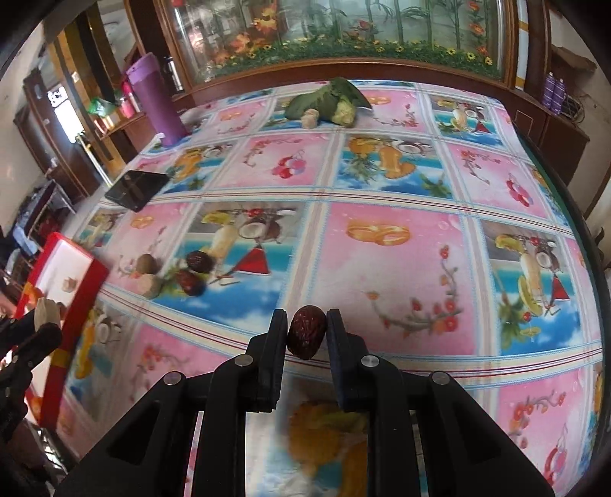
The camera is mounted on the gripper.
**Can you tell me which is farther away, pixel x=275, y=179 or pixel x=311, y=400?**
pixel x=275, y=179

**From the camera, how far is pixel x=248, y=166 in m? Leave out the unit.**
0.278

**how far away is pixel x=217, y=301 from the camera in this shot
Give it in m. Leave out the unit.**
0.175

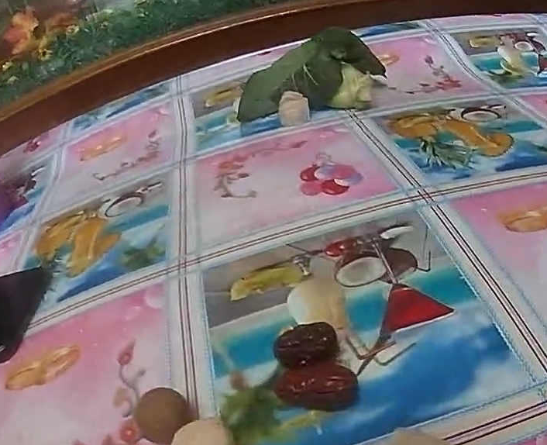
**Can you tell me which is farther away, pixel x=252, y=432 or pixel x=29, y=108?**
pixel x=29, y=108

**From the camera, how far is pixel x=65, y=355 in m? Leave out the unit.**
0.237

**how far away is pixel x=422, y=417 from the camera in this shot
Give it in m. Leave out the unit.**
0.158

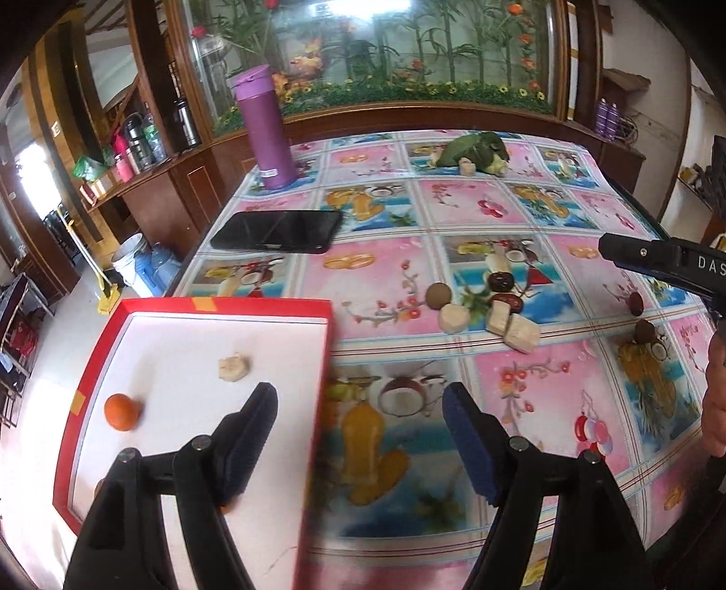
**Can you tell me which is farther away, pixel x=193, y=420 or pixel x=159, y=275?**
pixel x=159, y=275

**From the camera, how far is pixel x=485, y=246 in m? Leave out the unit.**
0.277

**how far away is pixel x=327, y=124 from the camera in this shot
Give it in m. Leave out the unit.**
1.025

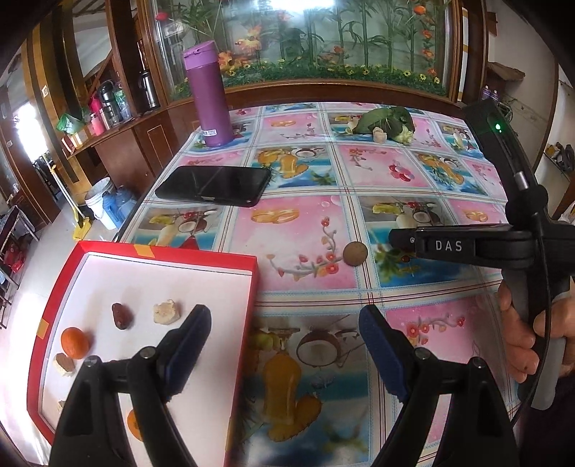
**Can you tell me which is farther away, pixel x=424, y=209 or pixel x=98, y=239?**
pixel x=98, y=239

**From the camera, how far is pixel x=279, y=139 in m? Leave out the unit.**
0.387

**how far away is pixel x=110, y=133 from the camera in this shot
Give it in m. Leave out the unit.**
0.938

